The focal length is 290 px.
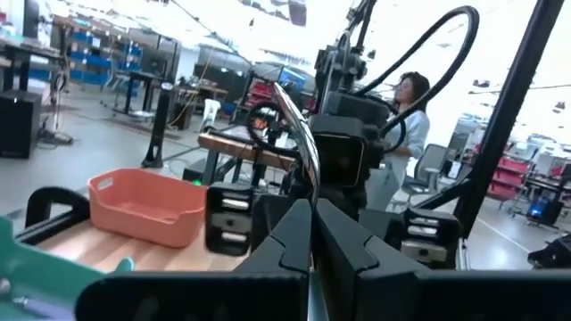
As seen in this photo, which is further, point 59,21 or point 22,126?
point 59,21

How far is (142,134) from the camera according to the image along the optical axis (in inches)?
185.30

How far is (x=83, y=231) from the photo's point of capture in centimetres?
48.0

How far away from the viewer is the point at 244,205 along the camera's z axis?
221mm

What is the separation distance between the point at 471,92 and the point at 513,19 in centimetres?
96.8

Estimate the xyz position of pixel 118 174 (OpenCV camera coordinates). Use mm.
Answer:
(-337, 21, 572)

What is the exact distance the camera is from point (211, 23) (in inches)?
181.75

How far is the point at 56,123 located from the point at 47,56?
84.1 cm

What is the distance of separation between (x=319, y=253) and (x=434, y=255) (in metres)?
0.149

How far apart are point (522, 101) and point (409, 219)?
1.820 ft

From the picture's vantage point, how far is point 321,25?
4.390 meters

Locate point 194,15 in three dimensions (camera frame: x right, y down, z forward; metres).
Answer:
(-1.503, -2.385, 4.625)

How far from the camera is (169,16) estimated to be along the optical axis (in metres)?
4.692

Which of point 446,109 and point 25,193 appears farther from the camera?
point 446,109

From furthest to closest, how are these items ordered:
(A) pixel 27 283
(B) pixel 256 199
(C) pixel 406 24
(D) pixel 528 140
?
(D) pixel 528 140 > (C) pixel 406 24 > (A) pixel 27 283 > (B) pixel 256 199

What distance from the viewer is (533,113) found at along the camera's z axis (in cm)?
442.8

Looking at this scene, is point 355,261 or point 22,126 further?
point 22,126

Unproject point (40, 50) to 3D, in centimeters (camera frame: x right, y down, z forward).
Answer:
(-295.8, -135.8, 343.1)

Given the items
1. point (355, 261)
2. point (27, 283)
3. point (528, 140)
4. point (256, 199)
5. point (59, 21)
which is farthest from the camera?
point (528, 140)

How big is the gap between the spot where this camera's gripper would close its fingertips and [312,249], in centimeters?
1.9

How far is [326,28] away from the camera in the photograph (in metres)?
4.390

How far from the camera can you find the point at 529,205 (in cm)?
473.1

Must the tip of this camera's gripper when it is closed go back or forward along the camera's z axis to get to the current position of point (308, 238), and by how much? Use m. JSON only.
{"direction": "back", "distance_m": 0.037}

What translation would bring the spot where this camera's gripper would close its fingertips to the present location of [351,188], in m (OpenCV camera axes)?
(0.041, 0.001, 0.119)

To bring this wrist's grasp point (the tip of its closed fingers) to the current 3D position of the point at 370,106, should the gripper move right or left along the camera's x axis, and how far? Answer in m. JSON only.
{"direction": "right", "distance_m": 0.066}

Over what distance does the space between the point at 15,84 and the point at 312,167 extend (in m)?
4.477

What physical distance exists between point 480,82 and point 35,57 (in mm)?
5767
